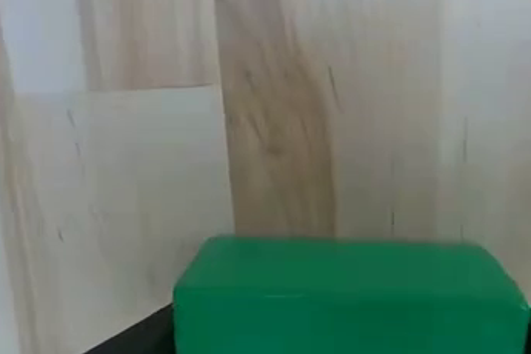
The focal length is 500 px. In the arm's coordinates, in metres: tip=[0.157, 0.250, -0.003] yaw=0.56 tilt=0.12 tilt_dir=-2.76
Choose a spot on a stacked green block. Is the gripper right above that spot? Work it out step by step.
Stacked green block: pixel (350, 336)
Where the gripper would land: (355, 324)
Gap right in the image: about 0.000 m
Gap up in the image: about 0.009 m (measured in the arm's xy plane; from this camera angle, the point appears below the landing spot)
Image right, in the arm's axes = (cos(yaw), sin(yaw)) = (cos(0.56), sin(0.56)) = (0.847, 0.531)
Image up, in the arm's axes = (-sin(yaw), cos(yaw)) = (-0.531, 0.847)
Move = gap right * image right + gap up * image up = 0.000 * (0.847, 0.531) + 0.009 * (-0.531, 0.847) = (-0.005, 0.008) m
Target = tip + move = (0.157, 0.250) + (-0.005, 0.008) = (0.152, 0.258) m
Distance to move = sqrt((-0.005)^2 + 0.008^2) = 0.009 m
Lined up (within 0.02 m)? 0.009 < 0.02, so yes
